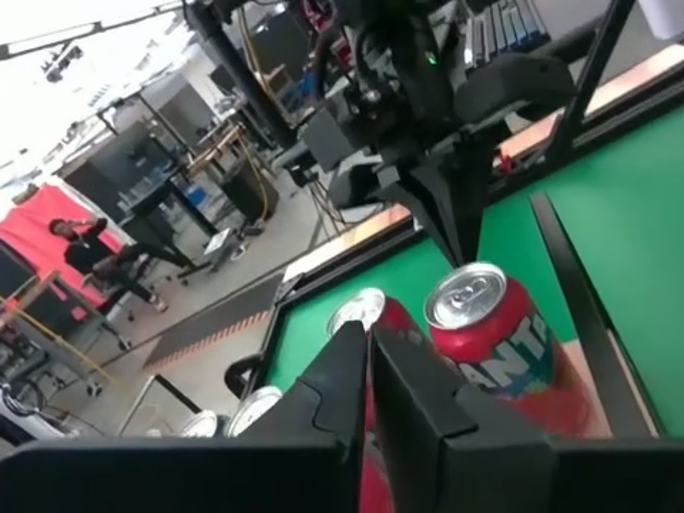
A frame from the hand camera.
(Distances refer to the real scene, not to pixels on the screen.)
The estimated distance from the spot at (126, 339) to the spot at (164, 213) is 4.4 ft.
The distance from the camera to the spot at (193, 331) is 11.8 ft.
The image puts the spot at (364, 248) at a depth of 2.7 ft.
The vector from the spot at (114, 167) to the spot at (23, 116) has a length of 4.0 ft.
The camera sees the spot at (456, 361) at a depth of 1.0 ft.
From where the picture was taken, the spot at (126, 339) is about 14.7 ft away.
